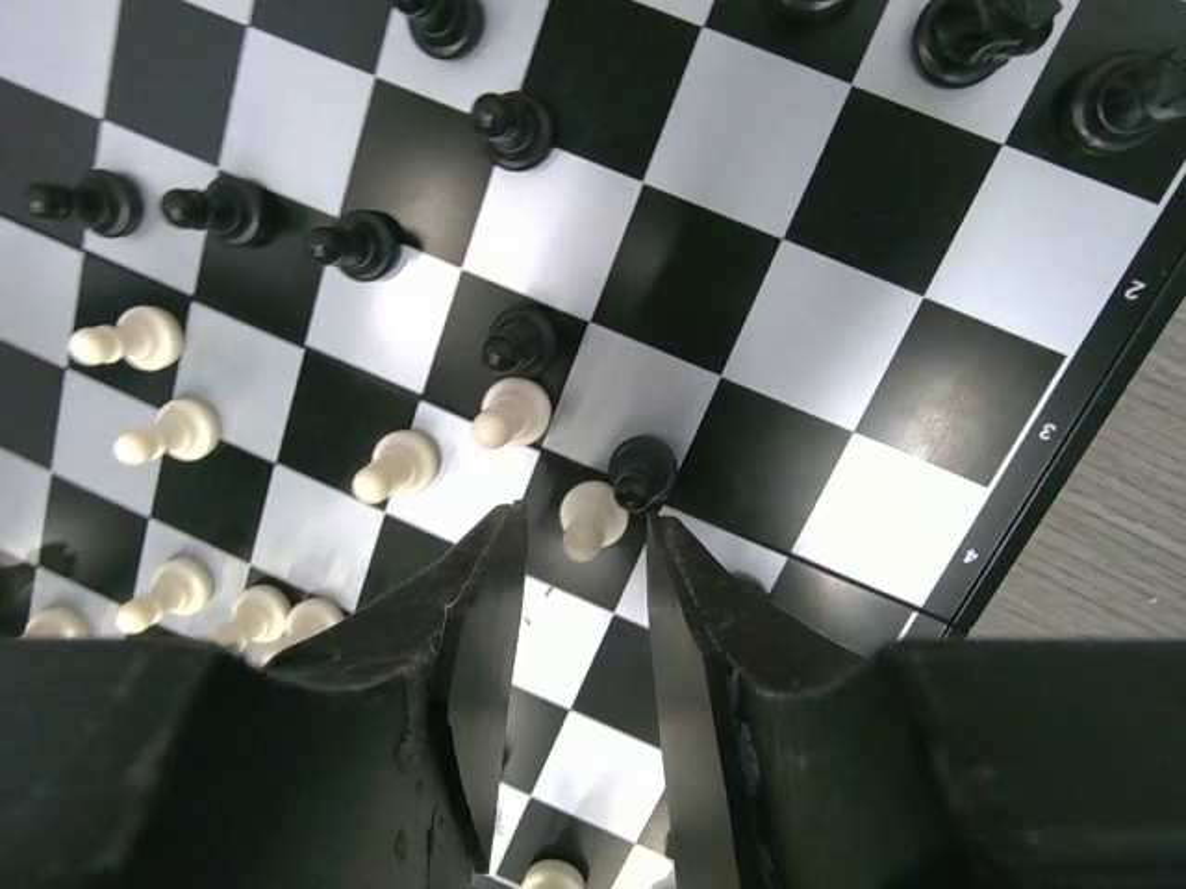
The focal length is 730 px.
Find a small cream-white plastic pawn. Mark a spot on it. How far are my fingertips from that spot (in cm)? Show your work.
Where the fingertips would meet: pixel (581, 531), depth: about 14.9 cm
Small cream-white plastic pawn: pixel (595, 523), depth: about 16.4 cm
Forward = object depth - fingertip depth = 16.4 - 14.9 = 1.5 cm
Right of the fingertips: about 0.3 cm
Down from the fingertips: about 0.0 cm
Distance = sqrt(forward^2 + right^2 + down^2) = sqrt(1.5^2 + 0.3^2 + 0.0^2) = 1.5 cm
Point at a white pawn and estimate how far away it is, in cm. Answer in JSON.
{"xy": [145, 338], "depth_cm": 17.3}
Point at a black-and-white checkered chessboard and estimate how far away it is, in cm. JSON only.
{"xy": [829, 273], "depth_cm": 15.0}
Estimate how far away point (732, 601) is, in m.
0.096
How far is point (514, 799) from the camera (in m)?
0.199
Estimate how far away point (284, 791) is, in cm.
4.4
